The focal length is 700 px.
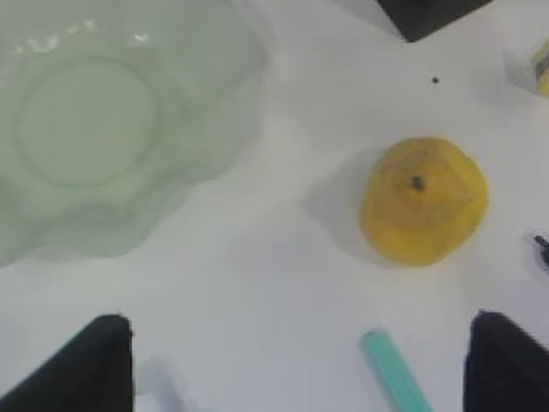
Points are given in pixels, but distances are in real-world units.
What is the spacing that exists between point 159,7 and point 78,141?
105mm

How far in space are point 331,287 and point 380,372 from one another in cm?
5.7

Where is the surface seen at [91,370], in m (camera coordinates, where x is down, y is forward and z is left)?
(0.023, 0.098, 0.025)

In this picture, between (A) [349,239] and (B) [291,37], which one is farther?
(B) [291,37]

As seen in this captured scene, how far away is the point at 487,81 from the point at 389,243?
0.151m

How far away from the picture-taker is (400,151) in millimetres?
390

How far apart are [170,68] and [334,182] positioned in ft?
0.449

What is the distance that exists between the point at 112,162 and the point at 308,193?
12.8 cm

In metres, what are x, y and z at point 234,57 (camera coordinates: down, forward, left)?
(-0.102, 0.474, 0.027)

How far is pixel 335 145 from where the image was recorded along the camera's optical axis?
0.455 metres

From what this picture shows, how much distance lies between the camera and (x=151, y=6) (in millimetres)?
472

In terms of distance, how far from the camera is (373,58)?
0.477 m

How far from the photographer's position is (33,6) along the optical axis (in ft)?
1.531

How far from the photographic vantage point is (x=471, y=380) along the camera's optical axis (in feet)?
0.382

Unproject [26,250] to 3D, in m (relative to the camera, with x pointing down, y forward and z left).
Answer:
(0.026, 0.417, 0.146)

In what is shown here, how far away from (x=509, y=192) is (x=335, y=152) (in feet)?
0.374

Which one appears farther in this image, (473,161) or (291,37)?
(291,37)

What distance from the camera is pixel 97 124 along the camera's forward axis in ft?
1.511

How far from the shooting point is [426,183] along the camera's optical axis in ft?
1.174

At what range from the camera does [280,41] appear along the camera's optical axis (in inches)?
18.95

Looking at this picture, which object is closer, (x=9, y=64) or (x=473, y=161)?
(x=473, y=161)
